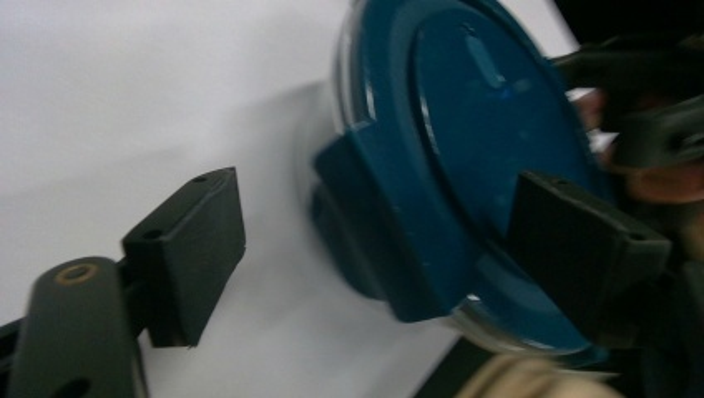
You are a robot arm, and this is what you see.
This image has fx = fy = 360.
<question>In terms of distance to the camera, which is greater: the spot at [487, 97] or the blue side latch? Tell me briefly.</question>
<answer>The spot at [487, 97] is the farther one.</answer>
